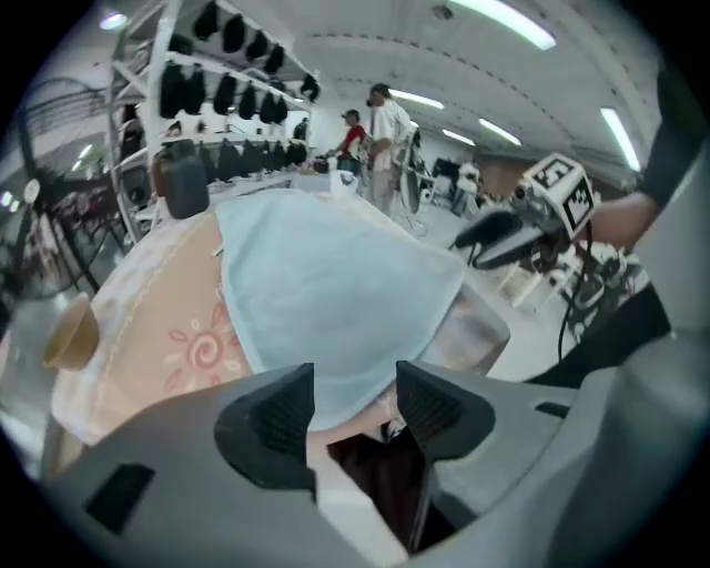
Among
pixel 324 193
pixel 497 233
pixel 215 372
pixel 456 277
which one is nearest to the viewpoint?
pixel 215 372

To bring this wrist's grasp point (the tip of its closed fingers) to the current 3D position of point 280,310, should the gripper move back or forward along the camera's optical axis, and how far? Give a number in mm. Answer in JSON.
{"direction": "forward", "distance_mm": 65}

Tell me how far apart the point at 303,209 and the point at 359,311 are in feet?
1.209

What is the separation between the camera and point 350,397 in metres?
0.118

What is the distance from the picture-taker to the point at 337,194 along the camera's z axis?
0.537 m

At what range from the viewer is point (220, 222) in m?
0.332

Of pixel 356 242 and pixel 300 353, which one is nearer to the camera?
pixel 300 353

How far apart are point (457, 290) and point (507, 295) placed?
204.8 cm

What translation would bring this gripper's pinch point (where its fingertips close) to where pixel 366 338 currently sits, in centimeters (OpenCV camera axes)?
(0.2, 0.5, 5.2)

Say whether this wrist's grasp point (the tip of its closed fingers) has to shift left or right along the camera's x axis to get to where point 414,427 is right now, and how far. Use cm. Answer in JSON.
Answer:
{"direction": "right", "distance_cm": 2.2}

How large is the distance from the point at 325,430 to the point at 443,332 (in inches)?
6.14

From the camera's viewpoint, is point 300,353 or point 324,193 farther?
point 324,193

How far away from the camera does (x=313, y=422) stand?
10.0 centimetres

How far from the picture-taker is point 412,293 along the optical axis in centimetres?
22.2

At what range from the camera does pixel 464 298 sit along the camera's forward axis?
22.7 centimetres

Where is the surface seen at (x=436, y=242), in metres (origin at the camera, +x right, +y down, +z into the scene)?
(1.273, -0.613, 2.503)

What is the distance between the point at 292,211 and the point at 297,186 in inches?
56.83

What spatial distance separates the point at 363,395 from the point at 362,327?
0.067 meters

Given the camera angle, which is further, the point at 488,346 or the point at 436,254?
the point at 436,254

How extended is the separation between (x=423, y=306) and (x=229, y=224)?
0.435 metres

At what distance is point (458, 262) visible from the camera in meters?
0.292

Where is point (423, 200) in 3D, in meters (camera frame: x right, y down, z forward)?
(1.956, -2.383, 4.494)

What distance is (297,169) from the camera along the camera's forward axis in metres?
1.669

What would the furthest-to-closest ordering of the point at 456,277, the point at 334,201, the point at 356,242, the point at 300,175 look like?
the point at 300,175, the point at 334,201, the point at 356,242, the point at 456,277

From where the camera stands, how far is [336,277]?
0.227 metres

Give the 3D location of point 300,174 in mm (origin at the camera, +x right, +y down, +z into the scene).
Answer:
(-607, -1129, 1559)

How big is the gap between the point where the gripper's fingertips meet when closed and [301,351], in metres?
0.069
